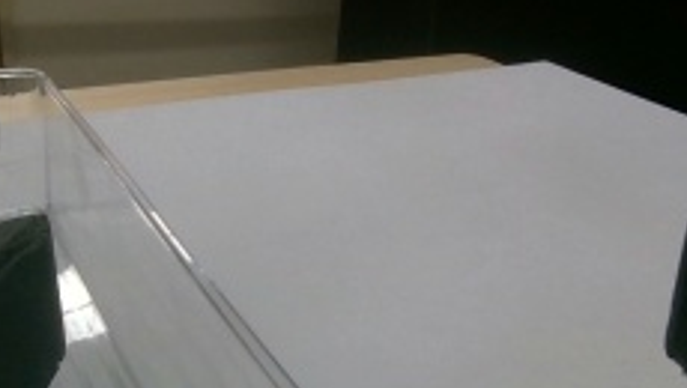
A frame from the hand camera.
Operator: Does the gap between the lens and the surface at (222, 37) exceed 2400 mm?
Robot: No.
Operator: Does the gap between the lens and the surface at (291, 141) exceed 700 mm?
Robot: No.
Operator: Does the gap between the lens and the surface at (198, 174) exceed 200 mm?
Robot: Yes.
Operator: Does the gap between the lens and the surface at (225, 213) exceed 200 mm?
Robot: Yes.
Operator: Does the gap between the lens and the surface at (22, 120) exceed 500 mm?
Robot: No.
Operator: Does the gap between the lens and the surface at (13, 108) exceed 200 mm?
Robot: Yes.
